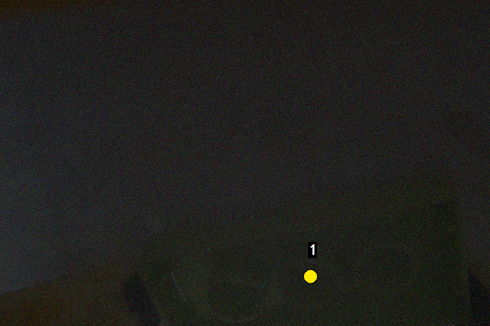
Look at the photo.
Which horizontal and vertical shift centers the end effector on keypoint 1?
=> Right by 0.1cm, then up by 0.8cm
